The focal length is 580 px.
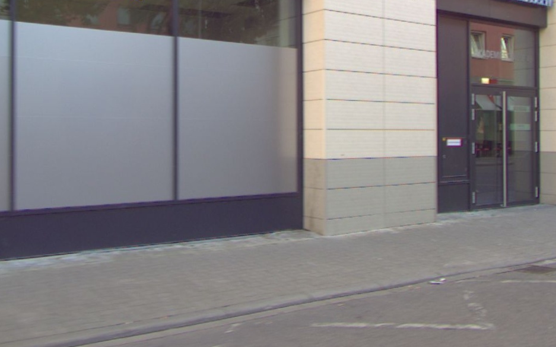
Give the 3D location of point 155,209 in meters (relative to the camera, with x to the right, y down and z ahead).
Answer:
(-1.60, 0.46, 7.51)

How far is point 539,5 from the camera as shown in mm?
13193

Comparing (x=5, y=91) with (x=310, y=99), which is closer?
(x=5, y=91)

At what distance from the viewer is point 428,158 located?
10438 millimetres

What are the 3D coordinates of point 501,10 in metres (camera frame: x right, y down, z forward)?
(4.32, -3.13, 12.31)

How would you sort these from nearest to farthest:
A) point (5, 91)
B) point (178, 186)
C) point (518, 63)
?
point (5, 91) → point (178, 186) → point (518, 63)

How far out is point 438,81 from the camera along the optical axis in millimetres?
11378

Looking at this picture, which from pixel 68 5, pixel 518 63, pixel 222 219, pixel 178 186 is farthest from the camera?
pixel 68 5

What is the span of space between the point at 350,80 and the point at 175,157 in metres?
3.09

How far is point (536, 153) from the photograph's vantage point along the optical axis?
44.4ft

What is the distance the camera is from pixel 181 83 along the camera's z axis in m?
7.75

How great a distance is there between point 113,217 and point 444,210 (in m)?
6.22

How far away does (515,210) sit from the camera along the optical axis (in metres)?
11.4

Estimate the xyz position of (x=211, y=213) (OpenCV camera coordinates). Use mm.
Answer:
(-947, 540, 8271)

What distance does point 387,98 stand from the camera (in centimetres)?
976

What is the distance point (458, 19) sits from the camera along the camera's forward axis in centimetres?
1150

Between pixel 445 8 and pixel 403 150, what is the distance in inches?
121

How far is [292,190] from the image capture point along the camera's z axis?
9186 mm

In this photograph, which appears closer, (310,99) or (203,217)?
(203,217)

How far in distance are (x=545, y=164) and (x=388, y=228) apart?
18.9 feet

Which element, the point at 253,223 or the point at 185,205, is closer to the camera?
the point at 185,205

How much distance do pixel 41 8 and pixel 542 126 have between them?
48.0ft

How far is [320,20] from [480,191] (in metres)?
7.45
